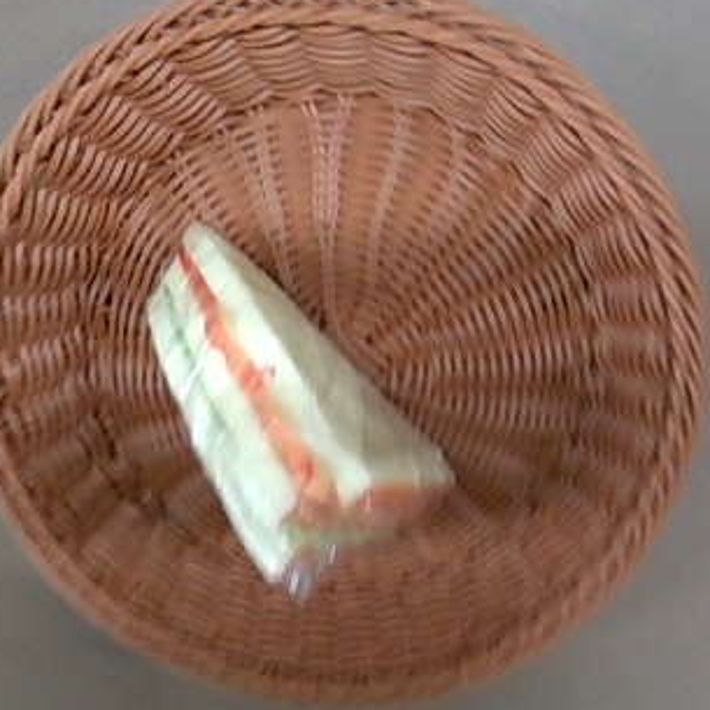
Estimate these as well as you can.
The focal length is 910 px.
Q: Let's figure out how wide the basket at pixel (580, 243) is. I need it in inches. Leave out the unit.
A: 11.2
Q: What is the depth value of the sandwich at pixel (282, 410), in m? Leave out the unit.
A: 0.305
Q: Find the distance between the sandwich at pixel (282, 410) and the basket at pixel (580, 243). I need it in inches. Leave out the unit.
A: 5.7
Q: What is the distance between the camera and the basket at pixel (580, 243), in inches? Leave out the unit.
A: 14.3
